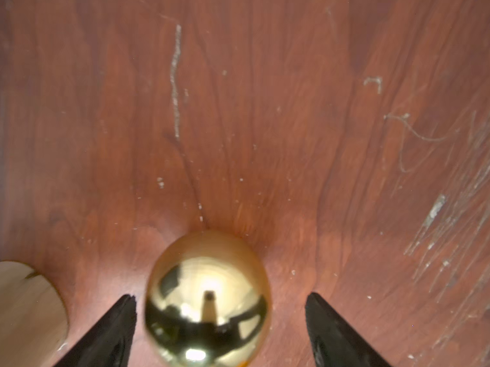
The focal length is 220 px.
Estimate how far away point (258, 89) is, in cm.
10.4
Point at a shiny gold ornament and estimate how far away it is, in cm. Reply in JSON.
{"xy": [207, 291], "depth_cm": 8.6}
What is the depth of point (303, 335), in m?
0.129
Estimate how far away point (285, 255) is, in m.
0.120
